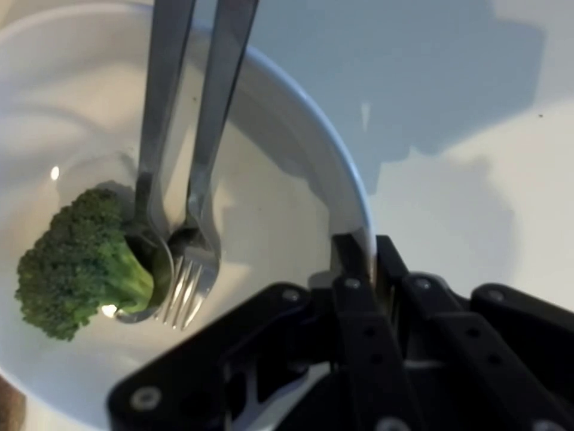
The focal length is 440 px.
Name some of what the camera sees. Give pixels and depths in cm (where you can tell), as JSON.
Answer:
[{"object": "fork", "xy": [206, 134]}, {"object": "white bowl", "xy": [278, 239], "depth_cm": 21.5}]

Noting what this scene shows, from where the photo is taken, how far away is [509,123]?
199mm

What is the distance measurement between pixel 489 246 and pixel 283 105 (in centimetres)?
12.4

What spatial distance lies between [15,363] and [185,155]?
11.9 centimetres

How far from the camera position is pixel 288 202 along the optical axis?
20.9cm

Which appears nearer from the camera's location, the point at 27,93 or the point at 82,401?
the point at 27,93

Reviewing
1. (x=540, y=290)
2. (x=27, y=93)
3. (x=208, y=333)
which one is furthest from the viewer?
(x=540, y=290)

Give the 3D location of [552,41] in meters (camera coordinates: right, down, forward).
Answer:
(0.111, -0.073, 0.186)

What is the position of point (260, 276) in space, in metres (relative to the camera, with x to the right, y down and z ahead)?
(-0.014, 0.031, 0.222)

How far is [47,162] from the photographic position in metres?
0.206

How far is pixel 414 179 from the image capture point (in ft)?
0.687

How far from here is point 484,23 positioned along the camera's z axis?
18.5cm

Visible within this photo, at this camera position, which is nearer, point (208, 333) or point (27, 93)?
point (208, 333)

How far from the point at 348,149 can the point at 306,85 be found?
0.036 meters

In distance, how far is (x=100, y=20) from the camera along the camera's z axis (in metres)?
0.157

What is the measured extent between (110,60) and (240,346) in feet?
0.445

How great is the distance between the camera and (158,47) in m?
0.131

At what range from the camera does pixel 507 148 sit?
20.2cm
